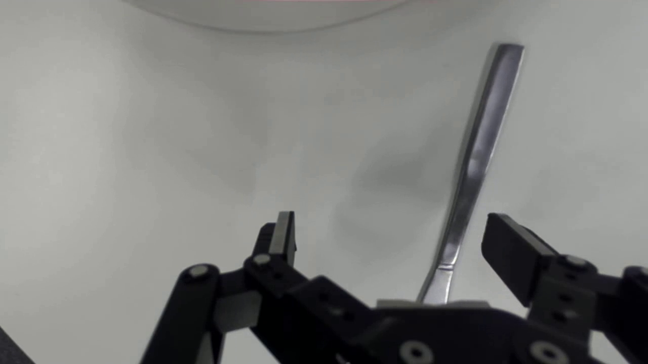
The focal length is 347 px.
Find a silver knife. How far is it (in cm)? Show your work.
Pixel: (478, 166)
Endpoints: (460, 170), (483, 178)
Apparent size = √((483 − 460)² + (178 − 170)²) = 24 px
True size ≈ 1.2 cm
Depth = focal length × true size ÷ apparent size = 347 × 1.2 ÷ 24 = 17.3 cm
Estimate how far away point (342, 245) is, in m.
0.193
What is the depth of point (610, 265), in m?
0.183
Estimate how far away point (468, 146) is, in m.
0.163
